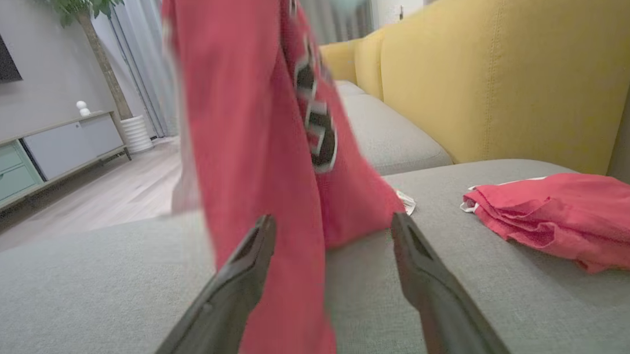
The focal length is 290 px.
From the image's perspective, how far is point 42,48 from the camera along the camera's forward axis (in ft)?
8.21

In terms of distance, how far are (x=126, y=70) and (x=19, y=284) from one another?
13.026ft

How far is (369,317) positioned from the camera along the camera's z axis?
0.696 ft

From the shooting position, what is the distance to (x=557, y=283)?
207 millimetres

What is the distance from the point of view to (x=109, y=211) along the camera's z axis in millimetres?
1684

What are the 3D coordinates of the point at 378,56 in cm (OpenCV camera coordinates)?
(34.0, -63.9, 155.2)

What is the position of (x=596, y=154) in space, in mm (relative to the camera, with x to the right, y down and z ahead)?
(572, -48, 541)

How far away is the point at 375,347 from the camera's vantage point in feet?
0.62

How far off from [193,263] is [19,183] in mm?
2303

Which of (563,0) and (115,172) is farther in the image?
(115,172)

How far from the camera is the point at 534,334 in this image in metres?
0.18

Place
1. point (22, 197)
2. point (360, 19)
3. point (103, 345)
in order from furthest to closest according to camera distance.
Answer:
point (360, 19), point (22, 197), point (103, 345)

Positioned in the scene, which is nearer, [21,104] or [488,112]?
[488,112]

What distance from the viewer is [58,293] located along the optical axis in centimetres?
32.0

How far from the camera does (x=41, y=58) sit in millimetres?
2472

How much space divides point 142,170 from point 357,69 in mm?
1950

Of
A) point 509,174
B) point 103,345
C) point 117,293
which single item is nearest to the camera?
point 103,345

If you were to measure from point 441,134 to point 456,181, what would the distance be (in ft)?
1.20

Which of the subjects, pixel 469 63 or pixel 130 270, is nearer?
pixel 130 270

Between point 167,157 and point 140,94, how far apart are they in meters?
1.52

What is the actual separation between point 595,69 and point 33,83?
3392mm

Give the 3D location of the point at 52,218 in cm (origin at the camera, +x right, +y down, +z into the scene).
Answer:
(-159.9, 25.4, 175.0)

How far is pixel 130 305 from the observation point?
27.6 centimetres
